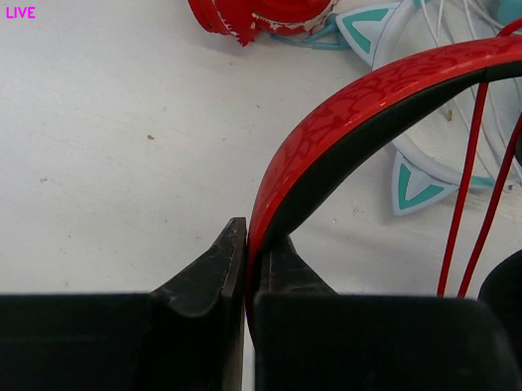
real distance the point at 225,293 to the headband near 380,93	62 mm
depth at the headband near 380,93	98 mm
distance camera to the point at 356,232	335 mm
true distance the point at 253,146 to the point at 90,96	172 mm
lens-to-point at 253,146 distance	352 mm
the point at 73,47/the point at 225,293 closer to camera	The point at 225,293
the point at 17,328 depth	34 mm
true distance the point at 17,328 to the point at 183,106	348 mm
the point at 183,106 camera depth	365 mm
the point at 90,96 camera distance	382 mm
